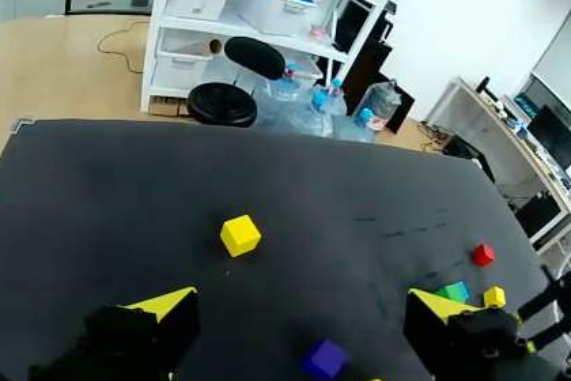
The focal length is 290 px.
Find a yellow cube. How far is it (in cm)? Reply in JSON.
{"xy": [239, 234], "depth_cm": 29.1}
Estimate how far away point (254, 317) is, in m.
0.266
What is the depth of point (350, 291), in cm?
33.1
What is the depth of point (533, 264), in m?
0.587
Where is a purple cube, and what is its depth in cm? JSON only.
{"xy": [325, 359], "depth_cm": 23.3}
